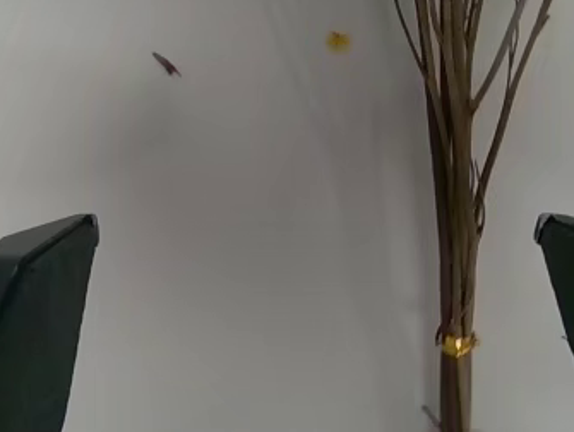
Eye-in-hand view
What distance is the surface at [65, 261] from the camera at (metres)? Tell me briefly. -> About 0.088 m from the camera.
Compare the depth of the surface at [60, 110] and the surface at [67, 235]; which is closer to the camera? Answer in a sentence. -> The nearer one is the surface at [67, 235].
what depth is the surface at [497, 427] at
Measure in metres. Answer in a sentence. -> I'd say 0.181 m.
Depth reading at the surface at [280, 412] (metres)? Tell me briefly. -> Roughly 0.172 m.
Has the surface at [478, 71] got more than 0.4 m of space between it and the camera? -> No.
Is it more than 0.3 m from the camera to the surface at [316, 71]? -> No.
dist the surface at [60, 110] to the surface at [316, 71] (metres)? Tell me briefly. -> approx 0.067 m
